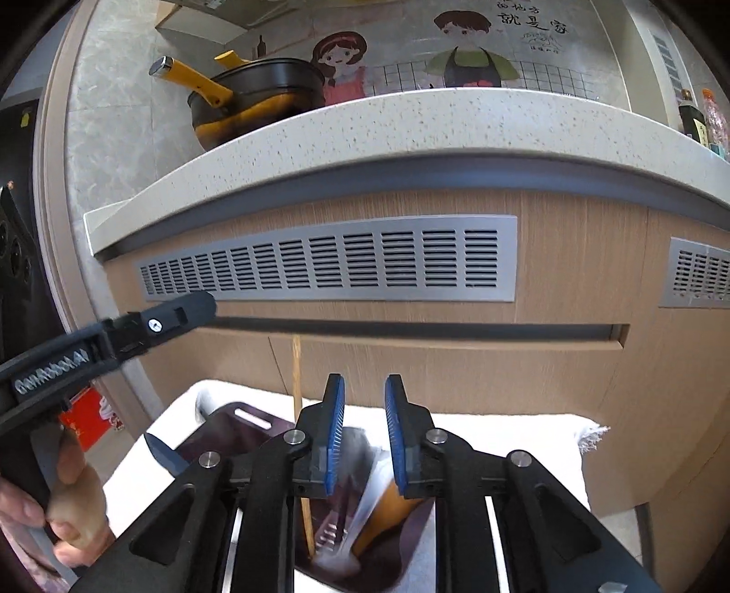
Query: Which is closer to the camera if you compare the point at (333, 390) and the point at (446, 235)?
Result: The point at (333, 390).
Query: What's the range from the camera to the point at (212, 507) (cm)? Roughly is fine. Spell it out.
Result: Five centimetres.
Query: Based on this photo, what's the distance between the point at (377, 509) and the point at (333, 390) (cm)? Roughly is fine. Spell it out.
Result: Nine centimetres.
Query: Not the pixel distance, the real one: how far is the point at (303, 172) from the point at (480, 463) (cm)? Roughly is fine. Spell it out.
Result: Twenty-five centimetres.
Query: What is the true 3D distance from the point at (362, 313) to the point at (446, 235) (cm)? Roughly is fine. Spell it out.
Result: Twelve centimetres.
Query: Distance of the point at (362, 313) from the lens (cm)? Roughly is fine. Spell it out.
Result: Twenty-nine centimetres.
Query: How far does the point at (377, 509) lie from the point of view of this shot (cm)? Roughly is fine. Spell it out.
Result: Thirteen centimetres.
Query: distance camera the point at (480, 463)
Give it in cm. Roughly is fine. Spell it out.
Result: Seven centimetres.
